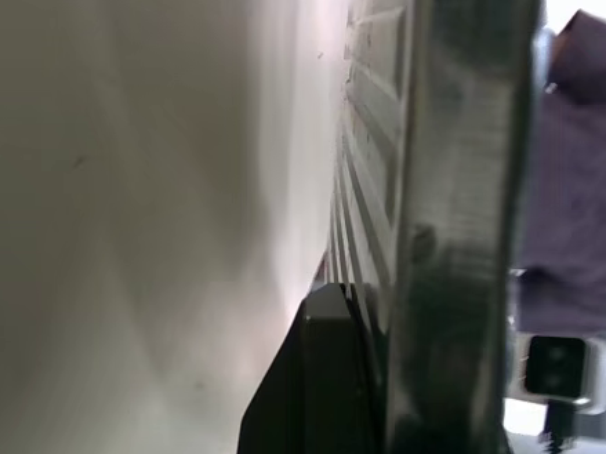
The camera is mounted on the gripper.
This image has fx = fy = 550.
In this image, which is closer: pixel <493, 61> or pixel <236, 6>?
Pretty sure it's pixel <493, 61>.

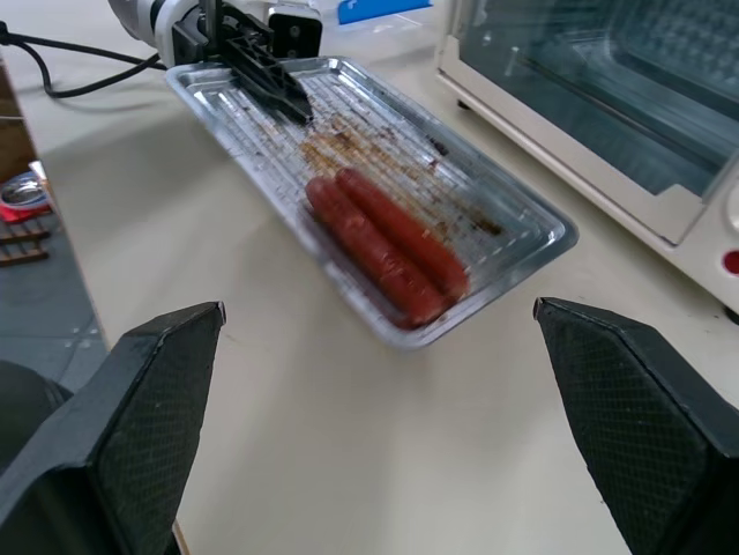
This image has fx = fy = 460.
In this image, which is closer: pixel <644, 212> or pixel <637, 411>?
Pretty sure it's pixel <637, 411>.

